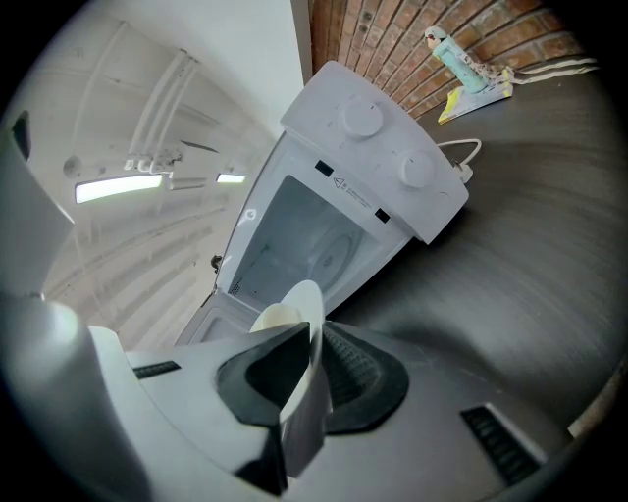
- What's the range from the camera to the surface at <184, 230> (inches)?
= 129.3
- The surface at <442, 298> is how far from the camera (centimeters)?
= 14.1
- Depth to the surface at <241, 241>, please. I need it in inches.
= 9.2
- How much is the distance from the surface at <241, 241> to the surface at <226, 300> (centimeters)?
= 15.6
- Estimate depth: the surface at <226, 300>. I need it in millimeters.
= 288
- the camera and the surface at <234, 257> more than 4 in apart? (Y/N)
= Y
